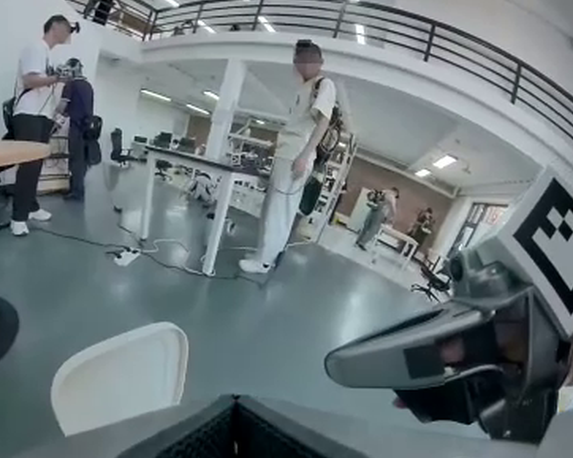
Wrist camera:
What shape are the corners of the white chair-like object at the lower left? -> Rounded
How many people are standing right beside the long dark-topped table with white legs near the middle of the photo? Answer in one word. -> One
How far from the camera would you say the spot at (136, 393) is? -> 0.23 meters.
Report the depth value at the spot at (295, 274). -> 2.09 meters.
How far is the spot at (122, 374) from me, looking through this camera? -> 0.20 meters.
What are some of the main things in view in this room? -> People, tables, office chairs, cables, railing, pillar
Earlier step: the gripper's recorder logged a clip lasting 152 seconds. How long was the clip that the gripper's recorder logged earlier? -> 152 seconds
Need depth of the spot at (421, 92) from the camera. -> 2.75 meters.
